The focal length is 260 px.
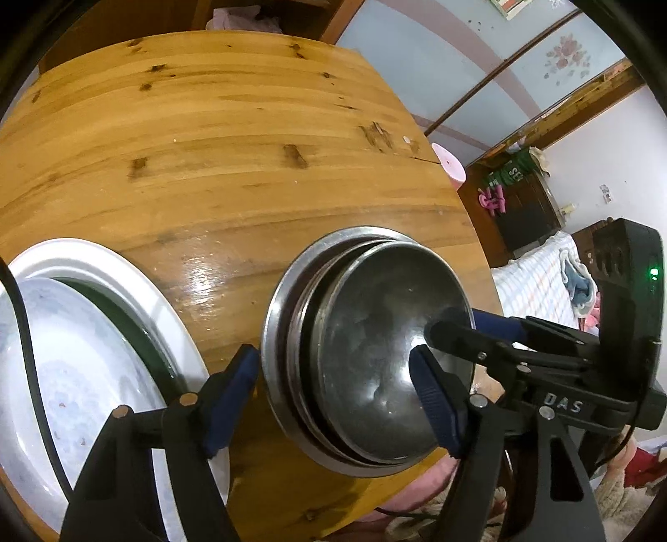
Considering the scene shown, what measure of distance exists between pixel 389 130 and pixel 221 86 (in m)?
0.215

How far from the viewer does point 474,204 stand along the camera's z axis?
1670mm

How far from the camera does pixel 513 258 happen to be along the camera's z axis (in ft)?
5.716

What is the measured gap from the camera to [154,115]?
157 millimetres

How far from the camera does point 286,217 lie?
0.188m

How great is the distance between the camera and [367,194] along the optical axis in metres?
0.232

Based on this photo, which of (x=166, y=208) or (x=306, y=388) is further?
(x=166, y=208)

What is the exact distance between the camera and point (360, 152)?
0.812ft

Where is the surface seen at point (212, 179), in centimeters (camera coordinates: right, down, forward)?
(-9.1, -7.9, 16.9)

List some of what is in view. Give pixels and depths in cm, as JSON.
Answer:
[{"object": "round wooden table", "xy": [234, 138], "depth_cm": 18.7}, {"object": "checked sheet", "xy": [537, 284], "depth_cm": 80.6}]

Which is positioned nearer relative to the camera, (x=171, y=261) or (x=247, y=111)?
(x=171, y=261)

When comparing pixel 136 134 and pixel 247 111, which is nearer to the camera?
pixel 136 134

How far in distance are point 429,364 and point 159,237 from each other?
173mm

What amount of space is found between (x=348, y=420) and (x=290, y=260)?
0.114 m

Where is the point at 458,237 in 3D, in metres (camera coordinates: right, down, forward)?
(0.154, -0.056, 0.281)

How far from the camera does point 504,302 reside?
1.957 feet

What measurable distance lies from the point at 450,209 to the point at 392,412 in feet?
0.862

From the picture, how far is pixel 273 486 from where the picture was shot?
0.419ft
